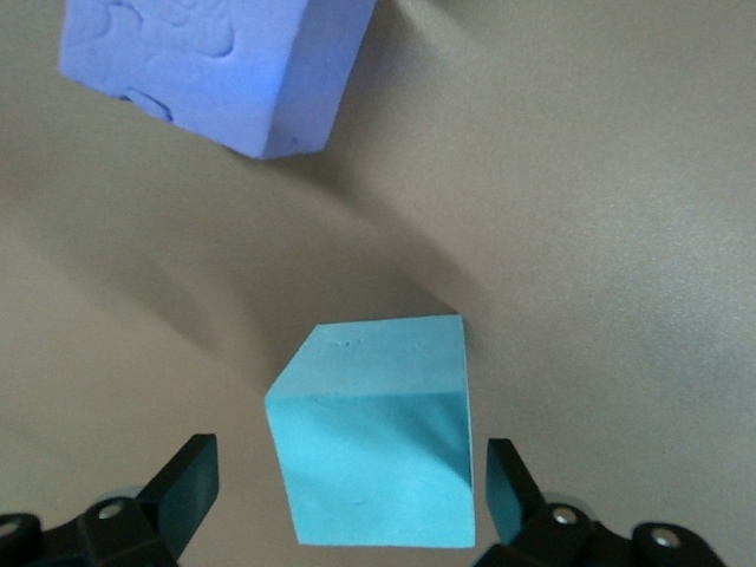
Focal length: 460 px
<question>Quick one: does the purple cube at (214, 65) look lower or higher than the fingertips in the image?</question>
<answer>Higher.</answer>
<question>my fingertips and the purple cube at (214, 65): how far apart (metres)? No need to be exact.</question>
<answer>0.13 meters.</answer>
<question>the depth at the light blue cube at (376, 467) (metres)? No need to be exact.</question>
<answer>0.14 meters.</answer>
